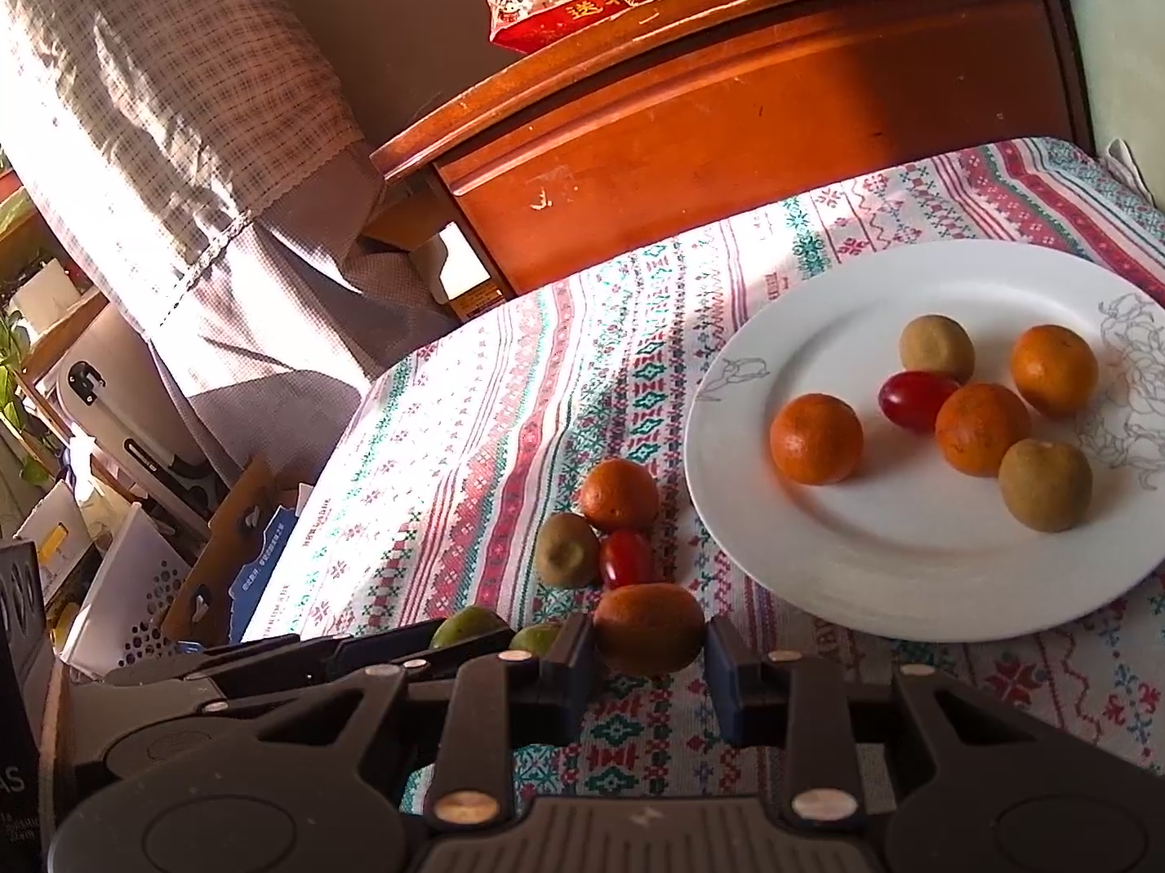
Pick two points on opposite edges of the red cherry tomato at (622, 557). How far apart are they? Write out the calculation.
Physical size: about 1.9 cm
Edge pixels: (599, 562), (653, 552)
Size in the image = sqrt((653 - 599)^2 + (562 - 552)^2) = 55 px
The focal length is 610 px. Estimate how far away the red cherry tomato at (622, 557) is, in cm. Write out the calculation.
Distance = focal length * physical size / size in the image = 610 * 1.9 / 55 = 21.1 cm
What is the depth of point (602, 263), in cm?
38.7
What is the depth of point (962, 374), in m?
0.194
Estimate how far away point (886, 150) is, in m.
0.321
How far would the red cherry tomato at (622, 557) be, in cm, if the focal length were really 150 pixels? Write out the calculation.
Distance = focal length * physical size / size in the image = 150 * 1.9 / 55 = 5.2 cm
